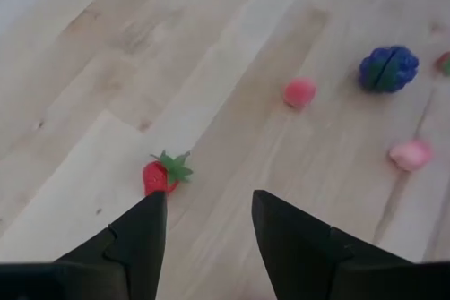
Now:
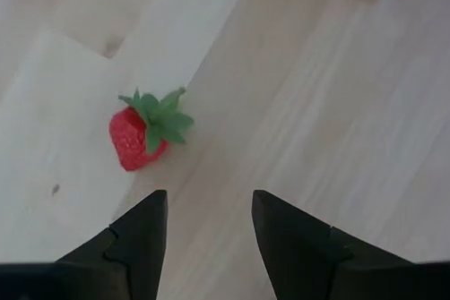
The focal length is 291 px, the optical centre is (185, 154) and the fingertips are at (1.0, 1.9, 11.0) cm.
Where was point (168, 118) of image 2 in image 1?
[178, 169]
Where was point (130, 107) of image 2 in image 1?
[157, 161]
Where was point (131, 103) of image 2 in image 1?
[158, 158]
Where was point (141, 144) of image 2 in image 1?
[164, 181]
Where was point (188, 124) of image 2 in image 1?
[190, 173]
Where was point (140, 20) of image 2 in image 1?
[163, 112]
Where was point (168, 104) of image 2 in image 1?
[178, 161]
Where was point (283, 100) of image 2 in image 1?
[249, 163]
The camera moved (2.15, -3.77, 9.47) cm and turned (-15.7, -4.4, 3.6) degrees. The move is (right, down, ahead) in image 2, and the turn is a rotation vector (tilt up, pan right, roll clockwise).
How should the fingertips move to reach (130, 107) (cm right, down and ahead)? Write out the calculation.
In image 1: (157, 161)
Lens distortion: small
With the camera's turn undone = (157, 161) rotated by (15.7, 4.4, -3.6) degrees = (177, 81)
Shift in x = 177 - 130 = 47 px
Pixels from centre = 177 - 185 = -8 px
Depth = (focal length * move right - pixels from centre * move ahead) / shift = (291 * 2.15 - (-8) * 9.47) / 47 = (625.65 - (-75.76)) / 47 = 701.41 / 47 = 14.9 cm
Right of the camera = (x - centre x) * depth / focal length = (130 - 185) * 14.9 / 291 = -2.8 cm
Down from the camera = (y - centre y) * depth / focal length = (107 - 154) * 14.9 / 291 = -2.4 cm
Offset = (right, down, depth) - fingertips = (-2.8, -2.4, 14.9) - (1.0, 1.9, 11.0) = (-3.8, -4.3, 3.9) cm
Would the fingertips close on that exact spot? no
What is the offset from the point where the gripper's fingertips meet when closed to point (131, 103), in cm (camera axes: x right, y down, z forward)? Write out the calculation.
In image 1: (158, 158)
Lens distortion: small
With the camera's turn undone = (158, 158) rotated by (15.7, 4.4, -3.6) degrees = (178, 78)
Shift in x = 178 - 131 = 47 px
Pixels from centre = 178 - 185 = -7 px
Depth = (focal length * move right - pixels from centre * move ahead) / shift = (291 * 2.15 - (-7) * 9.47) / 47 = (625.65 - (-66.29)) / 47 = 691.94 / 47 = 14.7 cm
Right of the camera = (x - centre x) * depth / focal length = (131 - 185) * 14.7 / 291 = -2.7 cm
Down from the camera = (y - centre y) * depth / focal length = (103 - 154) * 14.7 / 291 = -2.6 cm
Offset = (right, down, depth) - fingertips = (-2.7, -2.6, 14.7) - (1.0, 1.9, 11.0) = (-3.7, -4.5, 3.7) cm
Would the fingertips close on that exact spot? no
